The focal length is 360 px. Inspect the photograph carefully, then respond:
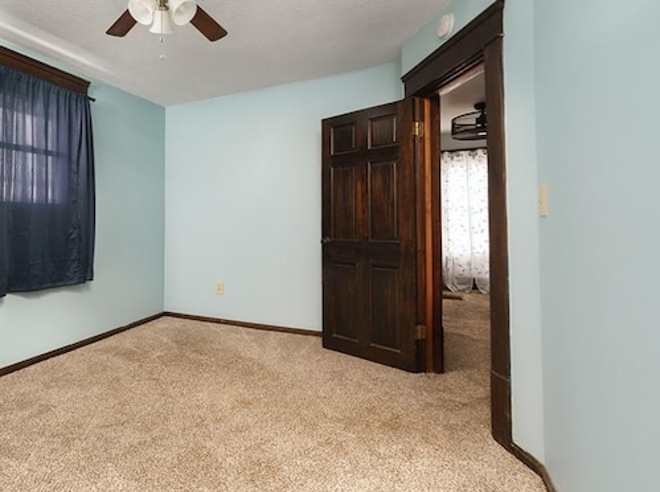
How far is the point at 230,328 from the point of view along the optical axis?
11.6ft

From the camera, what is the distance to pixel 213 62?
2.88 meters

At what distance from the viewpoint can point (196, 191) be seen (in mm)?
3816

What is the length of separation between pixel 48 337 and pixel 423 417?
2806 millimetres

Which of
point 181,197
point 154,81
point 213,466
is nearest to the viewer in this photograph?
point 213,466

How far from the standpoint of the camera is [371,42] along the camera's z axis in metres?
2.66

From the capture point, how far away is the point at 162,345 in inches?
117

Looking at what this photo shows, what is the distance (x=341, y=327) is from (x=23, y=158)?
105 inches

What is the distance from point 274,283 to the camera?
3.48 metres

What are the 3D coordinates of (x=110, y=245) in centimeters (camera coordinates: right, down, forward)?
(-206, -1, 325)

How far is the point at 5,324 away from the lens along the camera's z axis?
2398mm

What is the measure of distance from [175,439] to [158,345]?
1.53 meters

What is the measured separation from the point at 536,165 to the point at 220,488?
178 centimetres

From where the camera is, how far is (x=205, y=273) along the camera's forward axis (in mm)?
3779

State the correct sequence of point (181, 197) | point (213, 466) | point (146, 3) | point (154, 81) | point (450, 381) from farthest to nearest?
point (181, 197), point (154, 81), point (450, 381), point (146, 3), point (213, 466)

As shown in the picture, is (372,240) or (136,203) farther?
(136,203)

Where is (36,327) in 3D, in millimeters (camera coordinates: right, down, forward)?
(-2224, 616, 2593)

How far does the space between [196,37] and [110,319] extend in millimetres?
2524

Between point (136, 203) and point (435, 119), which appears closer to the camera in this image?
point (435, 119)

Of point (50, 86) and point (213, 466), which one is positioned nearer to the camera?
point (213, 466)

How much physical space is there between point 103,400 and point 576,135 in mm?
2573

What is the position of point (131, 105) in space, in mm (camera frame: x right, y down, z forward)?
(-1978, -1398, 3478)

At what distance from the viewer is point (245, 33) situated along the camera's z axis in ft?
8.06
